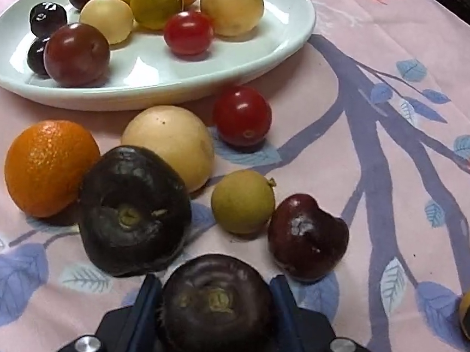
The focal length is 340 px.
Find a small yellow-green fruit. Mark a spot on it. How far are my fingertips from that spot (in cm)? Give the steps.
Where the fingertips would meet: at (213, 285), depth ≈ 13.1 cm
Small yellow-green fruit: at (242, 202), depth ≈ 12.7 cm
Ahead = object depth - fingertip depth = 12.7 - 13.1 = -0.4 cm
Right of the fingertips ≈ 1.1 cm
Down from the fingertips ≈ -3.3 cm
Straight-line distance = √(ahead² + right² + down²) = √((-0.4)² + 1.1² + (-3.3)²) = 3.5 cm
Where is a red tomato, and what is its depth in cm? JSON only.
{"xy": [242, 116], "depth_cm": 15.7}
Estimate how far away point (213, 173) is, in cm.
16.2
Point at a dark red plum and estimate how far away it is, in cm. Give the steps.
Location: (307, 235)
Opposite edges: (272, 215), (337, 263)
Size in the image = √((337 - 272)² + (263 - 215)²) = 81 px
Actual size ≈ 3.1 cm
Depth = focal length × actual size / size in the image = 340 × 3.1 / 81 = 13.0 cm
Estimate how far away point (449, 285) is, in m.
0.128
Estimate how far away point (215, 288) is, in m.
0.106
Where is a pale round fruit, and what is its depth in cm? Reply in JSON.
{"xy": [170, 147], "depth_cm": 13.5}
